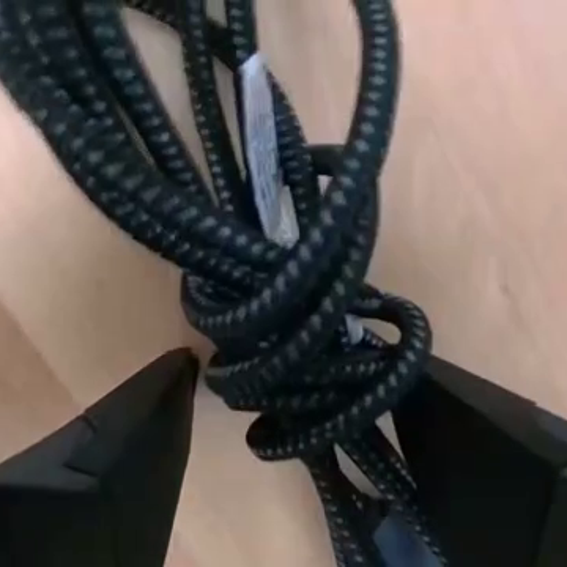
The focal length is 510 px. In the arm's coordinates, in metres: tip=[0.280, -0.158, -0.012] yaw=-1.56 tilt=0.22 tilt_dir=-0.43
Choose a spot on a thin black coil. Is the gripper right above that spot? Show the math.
Thin black coil: at (271, 293)
Going straight down, the gripper lands at: (297, 372)
Offset right in the image ≈ -0.009 m
Offset up in the image ≈ 0.021 m
Image right, in the arm's axes = (cos(yaw), sin(yaw)) = (cos(-1.56), sin(-1.56)) = (0.011, -1.000)
Image up, in the arm's axes = (-sin(yaw), cos(yaw)) = (1.000, 0.011)
Move = offset right × image right + offset up × image up = -0.009 × (0.011, -1.000) + 0.021 × (1.000, 0.011) = (0.021, 0.009) m
New position = tip + move = (0.280, -0.158) + (0.021, 0.009) = (0.301, -0.149) m
Length of the move = √(0.021² + 0.009²) = 0.023 m
Lined up (within 0.02 m)? 0.023 ≥ 0.02, so no
